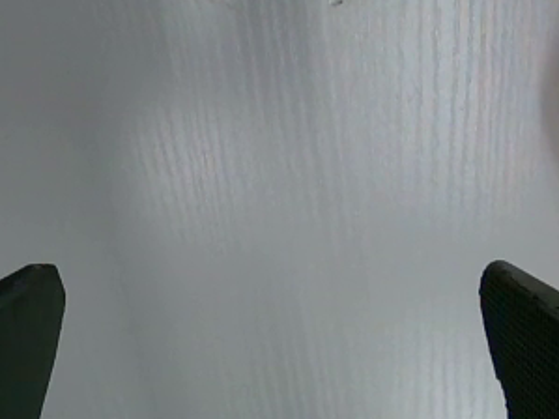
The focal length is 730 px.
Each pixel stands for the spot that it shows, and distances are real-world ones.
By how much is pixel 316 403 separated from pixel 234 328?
5.0 centimetres

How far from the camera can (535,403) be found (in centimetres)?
12.1

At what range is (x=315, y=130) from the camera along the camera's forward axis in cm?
23.6

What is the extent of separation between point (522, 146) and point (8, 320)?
0.638 feet

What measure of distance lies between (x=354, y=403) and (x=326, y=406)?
0.011 metres

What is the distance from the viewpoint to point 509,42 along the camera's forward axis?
0.790 ft

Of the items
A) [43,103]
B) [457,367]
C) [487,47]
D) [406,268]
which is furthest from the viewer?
[457,367]

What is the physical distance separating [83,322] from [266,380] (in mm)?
72

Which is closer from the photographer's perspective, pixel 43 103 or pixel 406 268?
pixel 43 103

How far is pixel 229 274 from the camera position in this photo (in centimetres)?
25.0

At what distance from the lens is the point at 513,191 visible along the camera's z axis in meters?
0.265

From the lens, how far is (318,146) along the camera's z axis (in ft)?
0.785

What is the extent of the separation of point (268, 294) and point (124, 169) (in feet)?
0.225

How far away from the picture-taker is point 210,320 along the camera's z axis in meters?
0.256

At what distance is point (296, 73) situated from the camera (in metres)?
0.227

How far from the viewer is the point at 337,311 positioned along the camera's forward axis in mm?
267

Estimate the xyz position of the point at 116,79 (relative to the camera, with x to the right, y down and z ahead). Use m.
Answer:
(-0.048, -0.039, 0.215)

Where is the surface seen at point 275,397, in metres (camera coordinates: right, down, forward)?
(-0.002, 0.070, 0.277)

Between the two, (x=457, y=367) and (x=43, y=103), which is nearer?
(x=43, y=103)

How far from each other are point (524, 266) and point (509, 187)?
0.115 ft

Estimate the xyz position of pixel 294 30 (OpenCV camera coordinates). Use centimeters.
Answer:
(0.4, -5.5, 22.2)

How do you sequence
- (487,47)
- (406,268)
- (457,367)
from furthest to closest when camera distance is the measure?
(457,367)
(406,268)
(487,47)

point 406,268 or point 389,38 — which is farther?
point 406,268
